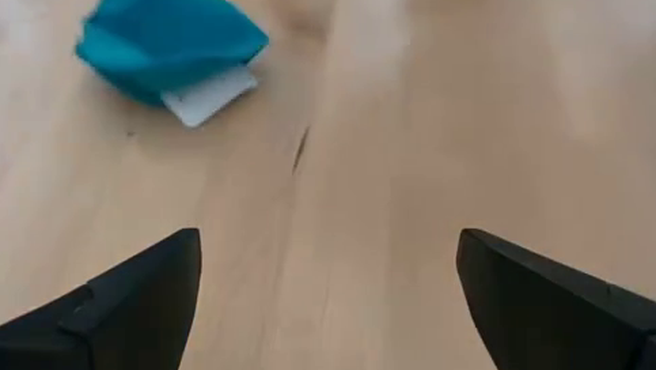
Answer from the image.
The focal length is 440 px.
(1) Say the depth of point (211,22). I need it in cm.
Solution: 23.0 centimetres or so.
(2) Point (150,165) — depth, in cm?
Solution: It's 23.2 centimetres away.
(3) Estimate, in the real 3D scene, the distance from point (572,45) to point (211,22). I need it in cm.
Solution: ~25.3 centimetres
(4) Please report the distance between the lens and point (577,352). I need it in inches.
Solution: Point (577,352) sits about 2.9 inches away.
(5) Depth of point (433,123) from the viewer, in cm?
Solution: Estimated at 27.5 centimetres.
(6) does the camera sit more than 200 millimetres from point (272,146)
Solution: Yes
